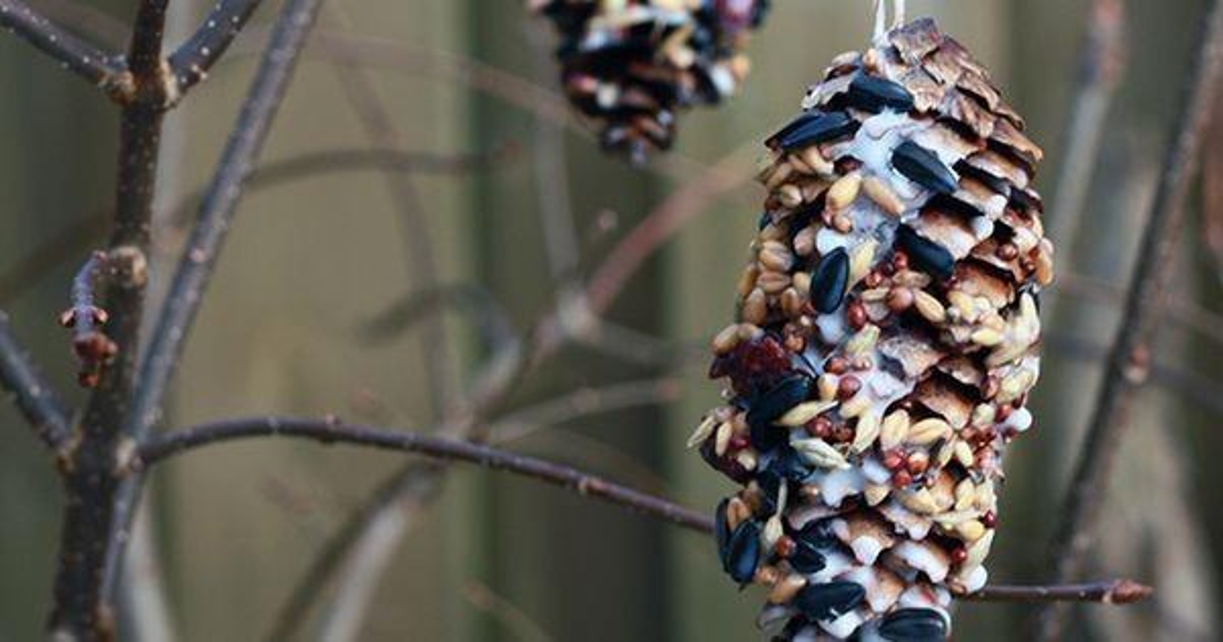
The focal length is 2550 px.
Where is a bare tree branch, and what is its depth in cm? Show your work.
Position in the image: (539, 473)
Opposite edges: (147, 441), (1142, 596)
Span in pixels = sqrt((1142 - 147)**2 + (596 - 441)**2) = 1007 px
Physical span ~ 14.3 cm
Distance = focal length * physical span / span in pixels = 2550 * 14.3 / 1007 = 36.2 cm
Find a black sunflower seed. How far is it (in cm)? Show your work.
Position in the image: (814, 129)
Opposite edges: (769, 141), (857, 121)
Span in pixels = sqrt((857 - 769)**2 + (141 - 121)**2) = 90 px
Physical span ~ 1.1 cm
Distance = focal length * physical span / span in pixels = 2550 * 1.1 / 90 = 31.2 cm
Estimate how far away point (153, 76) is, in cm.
34.4
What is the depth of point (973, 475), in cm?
32.8
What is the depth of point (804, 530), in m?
0.324
